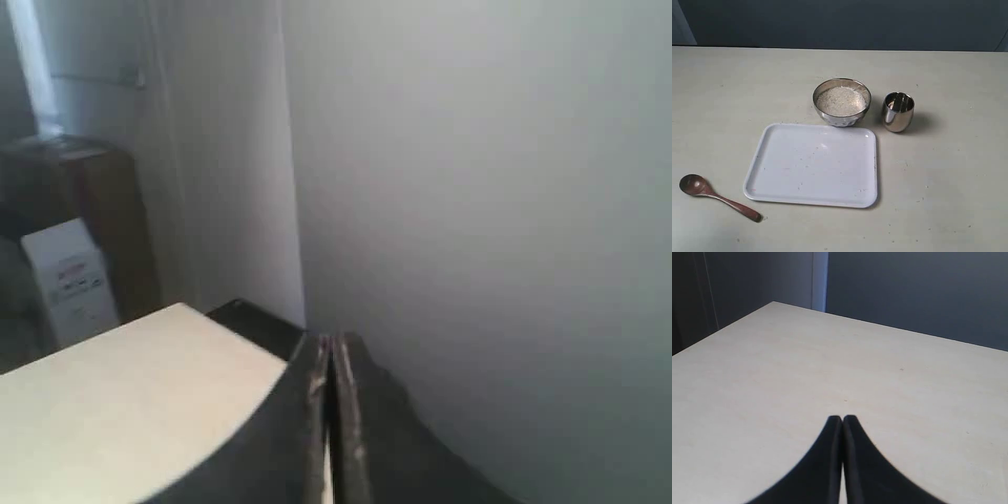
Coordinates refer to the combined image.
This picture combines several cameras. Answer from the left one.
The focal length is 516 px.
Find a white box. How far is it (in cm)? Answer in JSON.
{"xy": [69, 277], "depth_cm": 115.1}
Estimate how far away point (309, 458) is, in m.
0.069
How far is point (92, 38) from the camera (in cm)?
110.5
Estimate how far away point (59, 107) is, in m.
1.348
